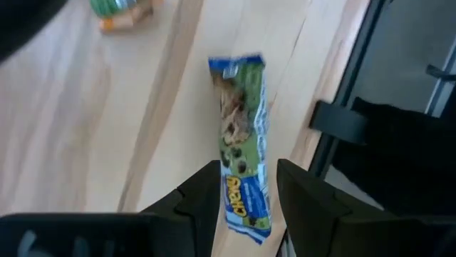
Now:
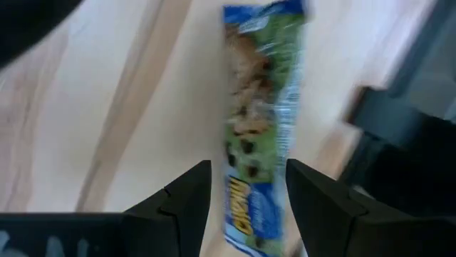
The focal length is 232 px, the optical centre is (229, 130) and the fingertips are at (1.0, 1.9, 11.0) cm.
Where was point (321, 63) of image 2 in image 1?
[283, 89]
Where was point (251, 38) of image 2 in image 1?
[229, 80]
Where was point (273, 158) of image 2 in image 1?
[256, 158]
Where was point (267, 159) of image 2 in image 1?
[251, 159]
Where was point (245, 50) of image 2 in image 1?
[225, 88]
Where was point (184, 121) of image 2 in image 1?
[190, 138]
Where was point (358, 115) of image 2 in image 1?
[313, 122]
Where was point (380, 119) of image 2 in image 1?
[333, 123]
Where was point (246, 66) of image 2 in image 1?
[228, 99]
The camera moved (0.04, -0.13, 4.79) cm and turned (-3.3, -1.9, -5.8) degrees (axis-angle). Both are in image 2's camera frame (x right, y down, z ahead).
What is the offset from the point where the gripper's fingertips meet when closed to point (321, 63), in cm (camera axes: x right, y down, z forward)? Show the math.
In image 1: (283, 89)
Lens distortion: small
With the camera's turn undone = (283, 89) rotated by (3.3, 1.9, 5.8) degrees = (296, 81)
Shift in x = 296 - 321 = -25 px
Pixels from centre = 296 - 229 = 67 px
Depth = (focal length * move right - pixels from centre * move ahead) / shift = (232 * 0.04 - 67 * 4.79) / (-25) = (9.28 - 320.93) / (-25) = -311.65 / (-25) = 12.5 cm
Right of the camera = (x - centre x) * depth / focal length = (321 - 229) * 12.5 / 232 = 5.0 cm
Down from the camera = (y - centre y) * depth / focal length = (63 - 130) * 12.5 / 232 = -3.6 cm
Offset = (right, down, depth) - fingertips = (5.0, -3.6, 12.5) - (1.0, 1.9, 11.0) = (4.0, -5.5, 1.5) cm
Between the fingers? no
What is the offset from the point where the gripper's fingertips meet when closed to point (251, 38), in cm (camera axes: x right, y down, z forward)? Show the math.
In image 1: (229, 80)
Lens distortion: small
With the camera's turn undone = (229, 80) rotated by (3.3, 1.9, 5.8) degrees = (243, 66)
Shift in y = 66 - 38 = 28 px
Pixels from centre = 66 - 130 = -64 px
Depth = (focal length * move down - pixels from centre * move ahead) / shift = (232 * (-0.13) - (-64) * 4.79) / 28 = (-30.16 - (-306.56)) / 28 = 276.4 / 28 = 9.9 cm
Right of the camera = (x - centre x) * depth / focal length = (251 - 229) * 9.9 / 232 = 0.9 cm
Down from the camera = (y - centre y) * depth / focal length = (38 - 130) * 9.9 / 232 = -3.9 cm
Offset = (right, down, depth) - fingertips = (0.9, -3.9, 9.9) - (1.0, 1.9, 11.0) = (-0.1, -5.8, -1.1) cm
Between the fingers? no
